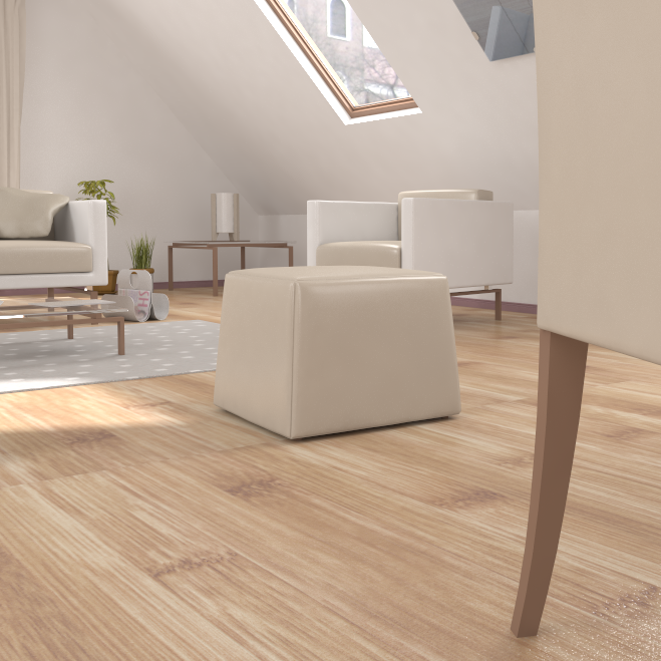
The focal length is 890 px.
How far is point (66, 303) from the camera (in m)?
3.586
